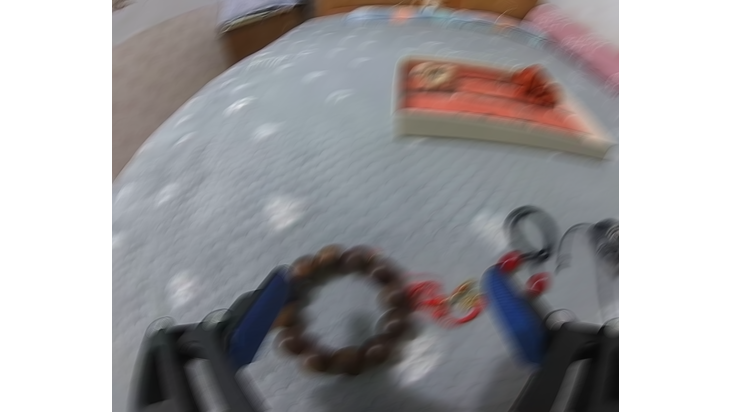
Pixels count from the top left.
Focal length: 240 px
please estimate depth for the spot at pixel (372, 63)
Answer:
around 18.6 in
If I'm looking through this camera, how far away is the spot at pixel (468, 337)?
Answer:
around 5.1 in
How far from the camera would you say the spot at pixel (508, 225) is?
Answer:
around 7.0 in
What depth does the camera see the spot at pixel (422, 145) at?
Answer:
around 10.2 in
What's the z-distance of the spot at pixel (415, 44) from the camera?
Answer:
around 24.0 in
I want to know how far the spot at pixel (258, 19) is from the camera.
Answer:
around 45.7 in
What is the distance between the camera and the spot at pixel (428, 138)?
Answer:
around 10.4 in
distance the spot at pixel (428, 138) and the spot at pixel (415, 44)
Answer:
around 22.0 in
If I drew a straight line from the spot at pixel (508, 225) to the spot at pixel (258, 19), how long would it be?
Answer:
around 74.2 in
